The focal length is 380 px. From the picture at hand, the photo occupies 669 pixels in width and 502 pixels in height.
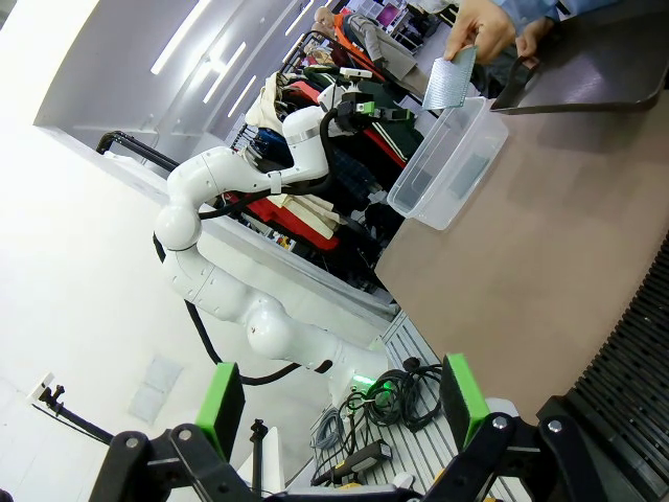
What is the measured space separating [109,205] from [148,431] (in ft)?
4.973

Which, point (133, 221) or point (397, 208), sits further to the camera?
point (133, 221)

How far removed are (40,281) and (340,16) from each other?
10.087 ft

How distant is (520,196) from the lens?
646 mm

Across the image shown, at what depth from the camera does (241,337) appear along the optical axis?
6.649 ft

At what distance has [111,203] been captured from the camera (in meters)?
1.734

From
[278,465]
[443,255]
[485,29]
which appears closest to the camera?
[485,29]

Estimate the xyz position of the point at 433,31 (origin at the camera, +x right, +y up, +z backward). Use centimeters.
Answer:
(182.2, 423.9, -598.6)

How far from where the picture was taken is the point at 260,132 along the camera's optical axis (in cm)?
196.1

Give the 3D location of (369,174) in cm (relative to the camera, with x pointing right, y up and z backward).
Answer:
(18.2, 45.8, -198.1)

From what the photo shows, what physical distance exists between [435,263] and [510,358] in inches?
13.57

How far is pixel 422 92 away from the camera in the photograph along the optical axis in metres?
3.087

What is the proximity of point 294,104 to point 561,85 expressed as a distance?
1.586 meters

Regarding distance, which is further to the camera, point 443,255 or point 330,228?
point 330,228

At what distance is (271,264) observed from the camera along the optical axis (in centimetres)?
204.4

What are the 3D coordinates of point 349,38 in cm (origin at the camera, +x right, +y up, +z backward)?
(12.5, 195.2, -293.7)

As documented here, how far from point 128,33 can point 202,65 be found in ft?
6.900

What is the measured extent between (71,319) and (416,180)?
2097 millimetres

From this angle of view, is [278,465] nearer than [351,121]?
No

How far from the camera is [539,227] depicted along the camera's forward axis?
0.563m

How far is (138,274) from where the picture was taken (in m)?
1.874

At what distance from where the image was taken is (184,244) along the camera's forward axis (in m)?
0.786

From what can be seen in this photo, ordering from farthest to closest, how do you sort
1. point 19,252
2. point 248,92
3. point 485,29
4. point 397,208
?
point 248,92 > point 19,252 > point 397,208 > point 485,29
